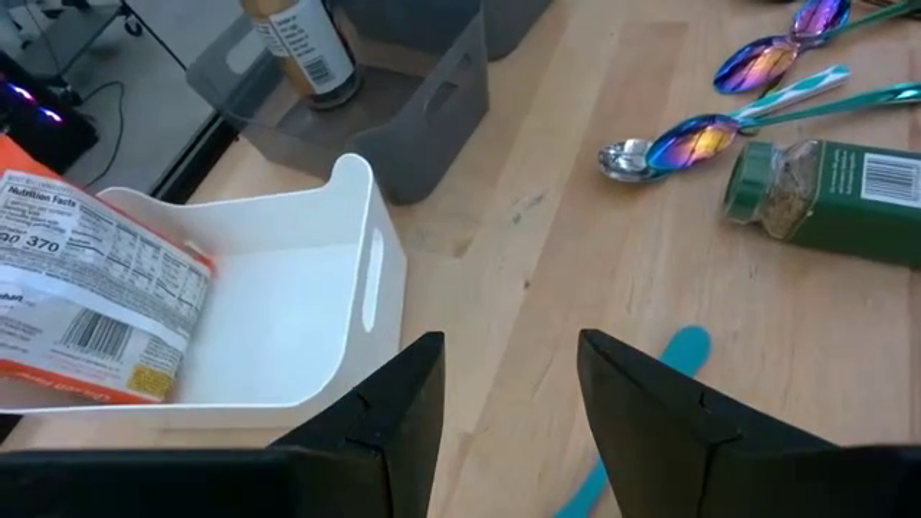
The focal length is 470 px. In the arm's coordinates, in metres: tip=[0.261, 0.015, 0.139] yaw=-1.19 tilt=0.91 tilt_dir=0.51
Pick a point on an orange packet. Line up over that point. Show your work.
Orange packet: pixel (87, 288)
Spot straight below the gripper: (532, 452)
Gap right in the image ~ -0.215 m
Gap up in the image ~ 0.070 m
Image right, in the arm's axes = (cos(yaw), sin(yaw)) = (cos(-1.19), sin(-1.19)) = (0.372, -0.928)
Image up, in the arm's axes = (-sin(yaw), cos(yaw)) = (0.928, 0.372)
Move = gap right * image right + gap up * image up = -0.215 * (0.372, -0.928) + 0.070 * (0.928, 0.372) = (-0.015, 0.226) m
Target = tip + move = (0.261, 0.015) + (-0.015, 0.226) = (0.246, 0.241) m
Distance to move = sqrt((-0.015)**2 + 0.226**2) = 0.226 m
Lined up to begin with (within 0.02 m)? 0.226 >= 0.02, so no
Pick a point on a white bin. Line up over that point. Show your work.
White bin: pixel (274, 311)
Spot straight below the gripper: (532, 452)
Gap right in the image ~ -0.161 m
Gap up in the image ~ 0.091 m
Image right, in the arm's axes = (cos(yaw), sin(yaw)) = (cos(-1.19), sin(-1.19)) = (0.372, -0.928)
Image up, in the arm's axes = (-sin(yaw), cos(yaw)) = (0.928, 0.372)
Move = gap right * image right + gap up * image up = -0.161 * (0.372, -0.928) + 0.091 * (0.928, 0.372) = (0.025, 0.183) m
Target = tip + move = (0.261, 0.015) + (0.025, 0.183) = (0.286, 0.198) m
Distance to move = sqrt(0.025**2 + 0.183**2) = 0.185 m
Lined up to begin with (within 0.02 m)? 0.185 >= 0.02, so no
